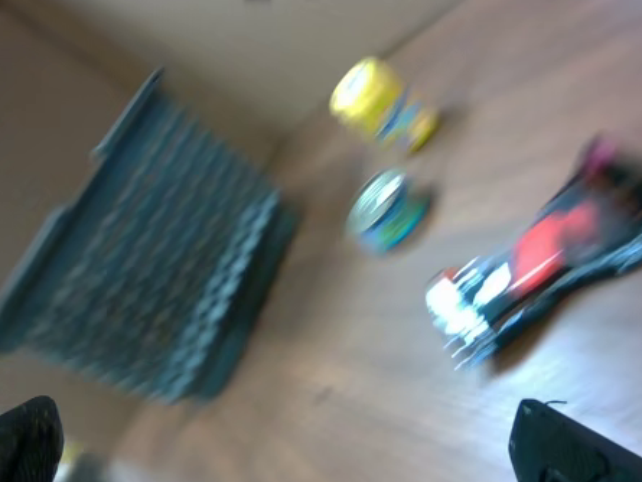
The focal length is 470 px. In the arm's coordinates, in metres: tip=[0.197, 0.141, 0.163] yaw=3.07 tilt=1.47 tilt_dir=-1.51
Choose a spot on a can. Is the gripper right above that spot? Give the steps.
Can: pixel (375, 106)
Where the gripper would land: below the image
Error right in the image: about 0.002 m
Error up in the image: about 0.413 m
Image right, in the arm's axes = (cos(yaw), sin(yaw)) = (cos(3.07), sin(3.07)) = (-0.997, 0.072)
Image up, in the arm's axes = (-sin(yaw), cos(yaw)) = (-0.072, -0.997)
Move = error right * image right + error up * image up = 0.002 * (-0.997, 0.072) + 0.413 * (-0.072, -0.997) = (-0.032, -0.412) m
Goal = tip + move = (0.197, 0.141) + (-0.032, -0.412) = (0.165, -0.271) m
Distance to move = sqrt((-0.032)^2 + (-0.412)^2) = 0.413 m
Lined up (within 0.02 m)? 0.413 >= 0.02, so no
